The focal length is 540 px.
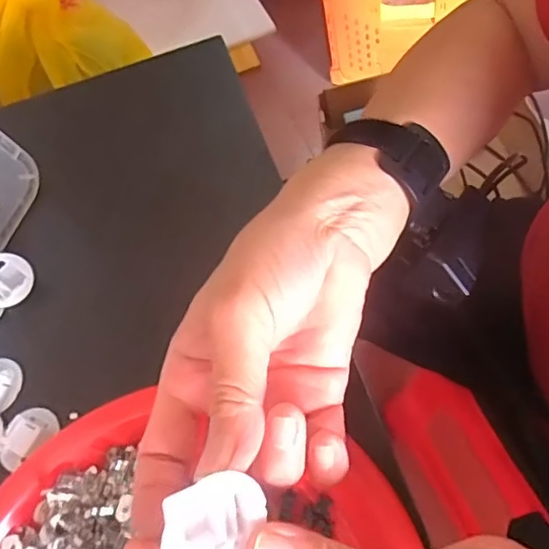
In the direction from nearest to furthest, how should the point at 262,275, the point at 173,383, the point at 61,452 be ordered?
the point at 262,275, the point at 173,383, the point at 61,452

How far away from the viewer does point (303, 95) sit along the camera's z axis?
1.279 metres

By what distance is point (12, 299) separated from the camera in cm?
36.6

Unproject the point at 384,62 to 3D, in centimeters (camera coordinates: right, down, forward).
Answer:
(27.6, -53.1, 125.2)

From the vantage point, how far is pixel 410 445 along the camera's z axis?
0.884 m

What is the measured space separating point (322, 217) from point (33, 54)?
0.608 meters

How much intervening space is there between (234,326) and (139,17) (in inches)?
31.79

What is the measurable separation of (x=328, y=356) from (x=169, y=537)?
0.087 meters

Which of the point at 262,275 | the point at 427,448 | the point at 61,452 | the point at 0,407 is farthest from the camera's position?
the point at 427,448

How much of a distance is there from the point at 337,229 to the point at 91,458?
0.184m

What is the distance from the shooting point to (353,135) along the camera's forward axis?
0.259 metres

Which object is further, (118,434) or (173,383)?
(118,434)

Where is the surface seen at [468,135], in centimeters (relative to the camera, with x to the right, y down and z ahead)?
(10.8, -7.7, 27.9)

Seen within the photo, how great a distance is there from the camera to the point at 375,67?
4.156 ft

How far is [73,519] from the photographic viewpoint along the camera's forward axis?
0.292 metres

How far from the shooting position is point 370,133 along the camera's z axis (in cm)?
25.6

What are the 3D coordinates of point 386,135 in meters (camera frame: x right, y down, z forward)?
(0.056, -0.070, 0.254)

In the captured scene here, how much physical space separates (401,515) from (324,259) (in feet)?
0.436

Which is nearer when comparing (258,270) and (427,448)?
(258,270)

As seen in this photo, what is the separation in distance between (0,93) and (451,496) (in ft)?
2.620

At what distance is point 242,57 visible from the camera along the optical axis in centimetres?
78.2

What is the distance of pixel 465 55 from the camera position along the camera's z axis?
0.273 meters
